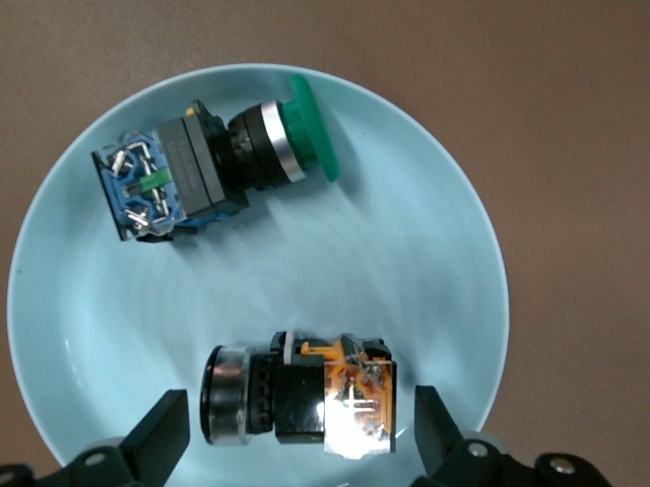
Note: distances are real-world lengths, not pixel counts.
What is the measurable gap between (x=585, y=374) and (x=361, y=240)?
10.6 centimetres

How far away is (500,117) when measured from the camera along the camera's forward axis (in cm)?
15.5

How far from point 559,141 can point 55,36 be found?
0.207 m

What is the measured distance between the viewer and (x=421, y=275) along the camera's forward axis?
6.22 inches

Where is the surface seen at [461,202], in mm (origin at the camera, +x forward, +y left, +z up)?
(144, -49, 17)

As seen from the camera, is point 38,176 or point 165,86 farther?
point 38,176

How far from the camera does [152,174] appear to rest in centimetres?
13.2

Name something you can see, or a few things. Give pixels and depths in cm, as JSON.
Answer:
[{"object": "green switch", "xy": [208, 168], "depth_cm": 13.0}, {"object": "orange switch", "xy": [300, 398], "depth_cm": 13.5}, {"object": "blue plate", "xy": [447, 184], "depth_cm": 14.4}]

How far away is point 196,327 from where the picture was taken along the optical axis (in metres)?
0.162

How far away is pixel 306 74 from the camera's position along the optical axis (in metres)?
0.136

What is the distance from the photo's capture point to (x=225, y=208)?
0.138 m

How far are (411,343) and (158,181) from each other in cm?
11.3

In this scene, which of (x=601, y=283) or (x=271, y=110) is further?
(x=601, y=283)

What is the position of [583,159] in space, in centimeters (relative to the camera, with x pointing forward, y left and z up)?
(15.4, -10.1, 3.5)

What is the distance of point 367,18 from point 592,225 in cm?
12.2

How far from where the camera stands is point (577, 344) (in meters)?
0.157

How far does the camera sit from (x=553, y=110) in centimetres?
15.4
